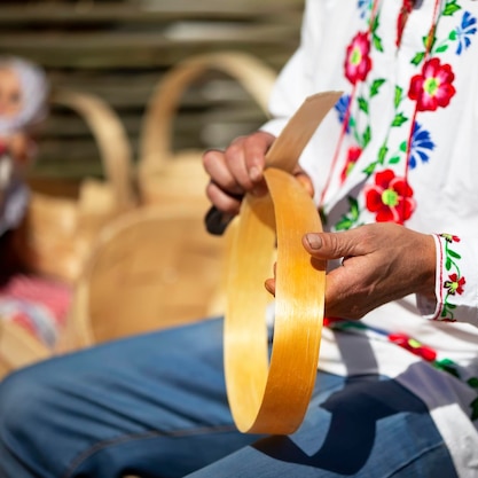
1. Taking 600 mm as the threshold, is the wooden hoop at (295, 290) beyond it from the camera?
yep
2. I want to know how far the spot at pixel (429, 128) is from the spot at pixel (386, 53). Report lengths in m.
0.116 m
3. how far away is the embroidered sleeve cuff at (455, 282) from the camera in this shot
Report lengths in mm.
1400 mm
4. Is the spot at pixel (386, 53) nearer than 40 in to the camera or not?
nope
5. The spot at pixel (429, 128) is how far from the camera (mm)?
1528 mm
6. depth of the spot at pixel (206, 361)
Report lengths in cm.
173.6 cm
